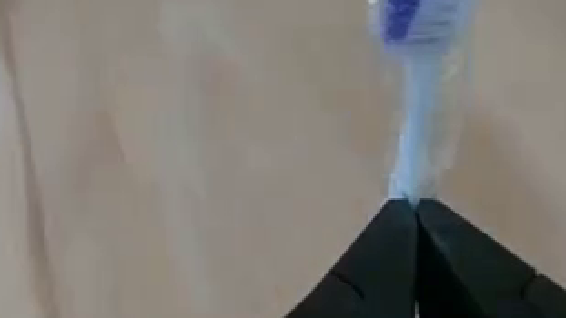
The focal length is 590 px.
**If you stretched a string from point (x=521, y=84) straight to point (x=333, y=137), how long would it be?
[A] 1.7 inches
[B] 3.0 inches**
B

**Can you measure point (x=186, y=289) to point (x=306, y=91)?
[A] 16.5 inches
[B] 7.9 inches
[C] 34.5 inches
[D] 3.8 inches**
D

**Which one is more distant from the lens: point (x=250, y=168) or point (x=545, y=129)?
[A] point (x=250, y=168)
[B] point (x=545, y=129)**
A

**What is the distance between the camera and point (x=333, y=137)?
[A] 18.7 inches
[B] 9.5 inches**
B

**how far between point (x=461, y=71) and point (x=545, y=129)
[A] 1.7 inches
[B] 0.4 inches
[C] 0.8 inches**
A

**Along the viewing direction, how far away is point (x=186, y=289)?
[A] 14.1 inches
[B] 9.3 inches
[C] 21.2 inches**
B

